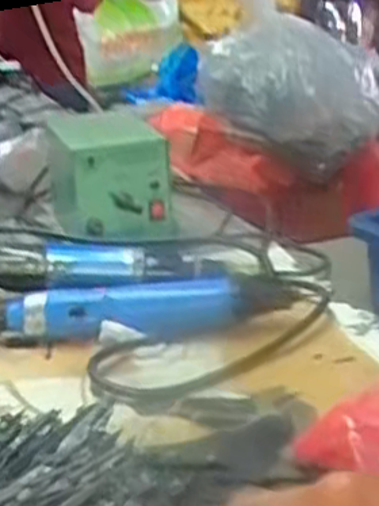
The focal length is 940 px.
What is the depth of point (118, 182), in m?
0.85
